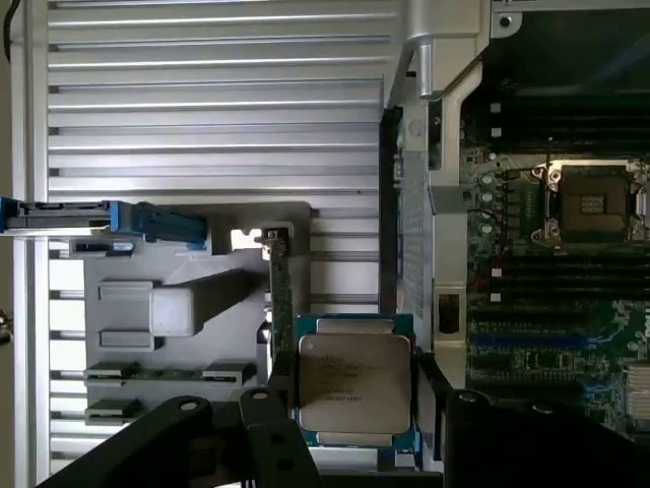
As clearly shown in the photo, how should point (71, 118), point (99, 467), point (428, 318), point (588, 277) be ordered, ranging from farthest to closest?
point (71, 118) > point (588, 277) > point (428, 318) > point (99, 467)

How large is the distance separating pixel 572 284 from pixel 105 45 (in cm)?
48.0

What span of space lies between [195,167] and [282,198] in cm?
8.8

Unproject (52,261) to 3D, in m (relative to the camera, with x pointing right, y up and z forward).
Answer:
(-0.263, -0.013, 0.383)

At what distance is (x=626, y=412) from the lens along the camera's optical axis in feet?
1.116

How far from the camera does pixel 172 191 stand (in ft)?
1.230

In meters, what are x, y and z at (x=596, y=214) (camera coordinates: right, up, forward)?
(0.231, 0.029, 0.336)

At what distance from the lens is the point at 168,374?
36.1 cm

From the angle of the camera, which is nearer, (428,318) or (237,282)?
(428,318)

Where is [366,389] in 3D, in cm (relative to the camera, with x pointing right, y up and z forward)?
(1.5, -5.0, 14.1)

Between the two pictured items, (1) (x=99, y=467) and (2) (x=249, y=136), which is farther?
(2) (x=249, y=136)

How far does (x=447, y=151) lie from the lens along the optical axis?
0.211 meters

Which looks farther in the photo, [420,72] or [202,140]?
[202,140]

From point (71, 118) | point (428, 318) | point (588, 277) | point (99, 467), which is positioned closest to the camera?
point (99, 467)

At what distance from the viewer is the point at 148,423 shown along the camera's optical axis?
90mm

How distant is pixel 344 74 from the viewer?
36.0cm

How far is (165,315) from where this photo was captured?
0.752 ft

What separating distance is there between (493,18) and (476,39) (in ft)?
0.042

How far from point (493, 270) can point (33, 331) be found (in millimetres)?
435

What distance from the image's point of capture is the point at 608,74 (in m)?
0.301

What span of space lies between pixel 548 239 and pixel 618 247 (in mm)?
58

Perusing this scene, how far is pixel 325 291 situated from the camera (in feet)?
1.205

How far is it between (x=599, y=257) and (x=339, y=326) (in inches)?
11.77
